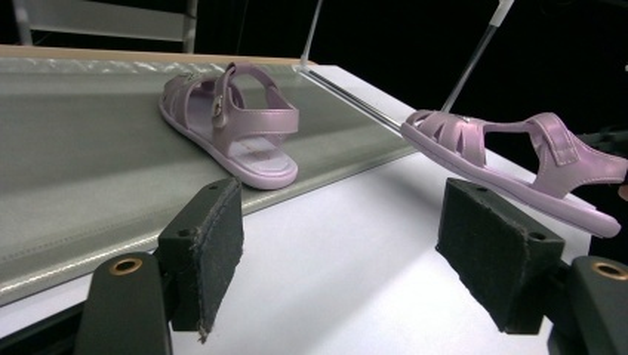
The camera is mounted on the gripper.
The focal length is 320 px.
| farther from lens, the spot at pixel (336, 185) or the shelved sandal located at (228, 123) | The spot at pixel (336, 185). |
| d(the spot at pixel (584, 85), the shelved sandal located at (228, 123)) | 1.206m. |
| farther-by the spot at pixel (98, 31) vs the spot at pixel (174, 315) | 1.487m. |
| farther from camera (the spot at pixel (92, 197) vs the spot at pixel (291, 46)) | The spot at pixel (291, 46). |
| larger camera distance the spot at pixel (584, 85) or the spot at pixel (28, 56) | The spot at pixel (584, 85). |
